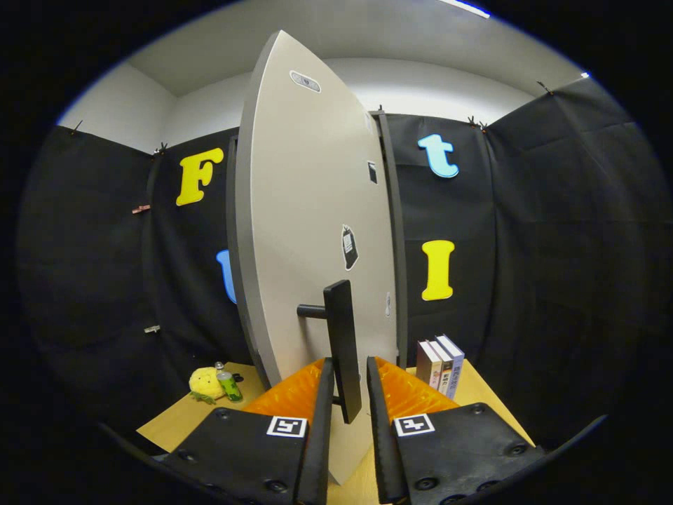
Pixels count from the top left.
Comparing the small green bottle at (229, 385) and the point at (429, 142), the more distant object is the point at (429, 142).
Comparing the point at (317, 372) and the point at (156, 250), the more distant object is the point at (156, 250).
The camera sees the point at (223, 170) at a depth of 87.0 centimeters.
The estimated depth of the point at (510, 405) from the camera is 64.5 centimeters.
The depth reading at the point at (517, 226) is 79.1 centimeters.
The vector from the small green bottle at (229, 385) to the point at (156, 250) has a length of 77.4 centimeters.
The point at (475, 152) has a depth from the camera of 88.6 centimeters.
